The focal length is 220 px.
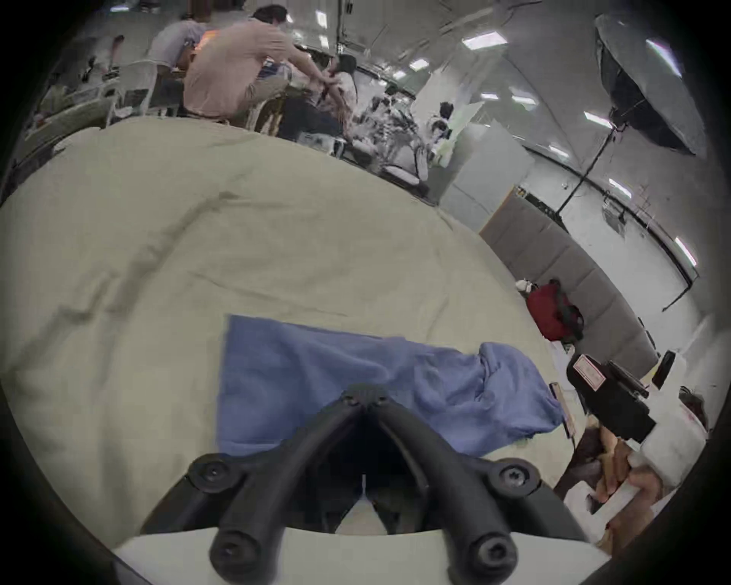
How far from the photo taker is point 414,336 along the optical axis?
0.896 ft

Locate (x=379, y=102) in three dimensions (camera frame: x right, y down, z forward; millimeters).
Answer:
(206, -2877, 2442)

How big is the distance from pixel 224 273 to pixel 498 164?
11.627 ft

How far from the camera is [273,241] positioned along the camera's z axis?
262mm

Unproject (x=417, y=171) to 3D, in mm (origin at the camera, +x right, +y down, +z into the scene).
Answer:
(724, -1723, 2702)

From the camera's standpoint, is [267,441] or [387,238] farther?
[387,238]

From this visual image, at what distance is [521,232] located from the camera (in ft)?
2.910

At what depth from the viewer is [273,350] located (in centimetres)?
14.3

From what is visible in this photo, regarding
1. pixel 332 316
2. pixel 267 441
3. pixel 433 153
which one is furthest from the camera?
pixel 433 153

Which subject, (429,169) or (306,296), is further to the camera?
(429,169)

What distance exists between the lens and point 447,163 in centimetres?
291.7

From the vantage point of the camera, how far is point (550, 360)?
49.7 centimetres

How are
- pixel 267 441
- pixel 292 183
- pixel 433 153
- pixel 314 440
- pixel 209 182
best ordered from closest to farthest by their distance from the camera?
pixel 314 440
pixel 267 441
pixel 209 182
pixel 292 183
pixel 433 153

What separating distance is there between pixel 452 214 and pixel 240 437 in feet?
11.547

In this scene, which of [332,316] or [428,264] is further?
[428,264]

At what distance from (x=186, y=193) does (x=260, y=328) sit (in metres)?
0.277

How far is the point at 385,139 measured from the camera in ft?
10.218

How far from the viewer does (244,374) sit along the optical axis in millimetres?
133

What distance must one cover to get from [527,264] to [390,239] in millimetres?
818

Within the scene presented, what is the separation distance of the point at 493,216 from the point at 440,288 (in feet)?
3.238

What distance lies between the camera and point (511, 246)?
93.3 centimetres

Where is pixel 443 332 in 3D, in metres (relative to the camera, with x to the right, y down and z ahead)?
(0.117, 0.059, 0.311)

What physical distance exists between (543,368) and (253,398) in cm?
65.1
